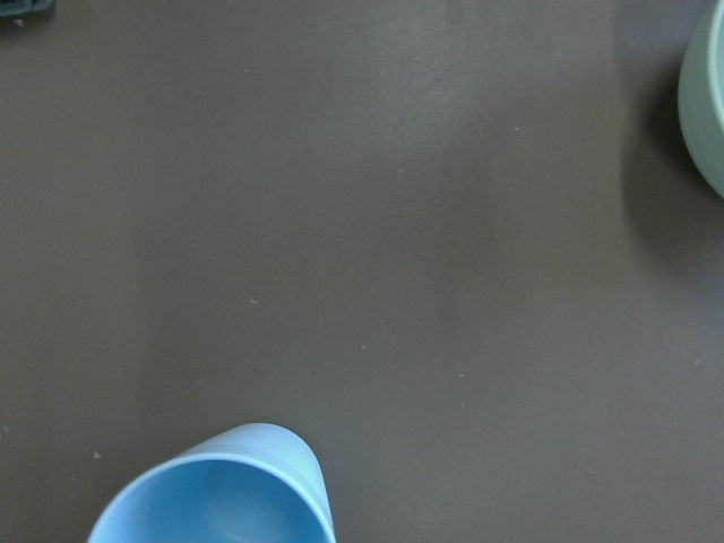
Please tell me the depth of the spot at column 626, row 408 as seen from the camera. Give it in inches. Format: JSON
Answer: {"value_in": 9.8}
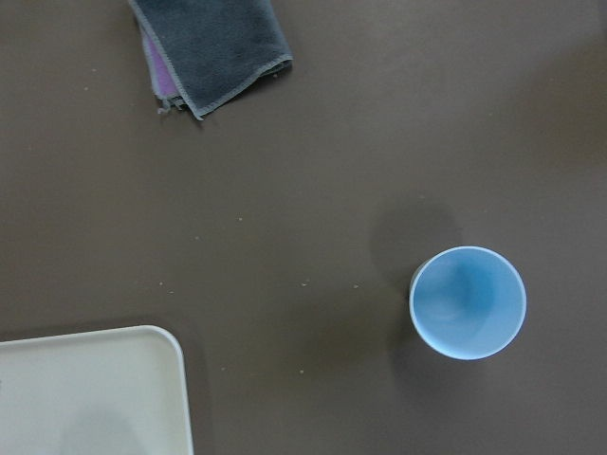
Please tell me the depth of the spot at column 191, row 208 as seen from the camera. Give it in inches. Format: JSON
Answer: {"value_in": 16.1}
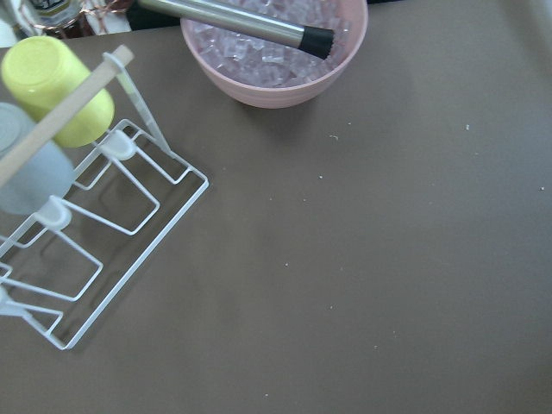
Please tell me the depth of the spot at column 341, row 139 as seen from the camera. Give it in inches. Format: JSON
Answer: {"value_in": 19.2}
